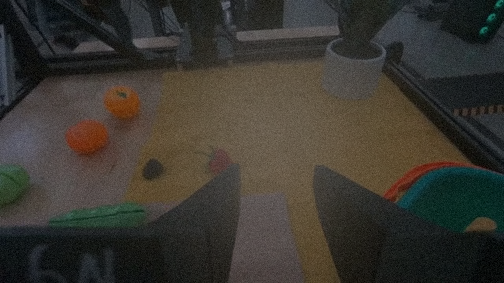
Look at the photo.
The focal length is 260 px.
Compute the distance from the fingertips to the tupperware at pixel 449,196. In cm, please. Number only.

20.1

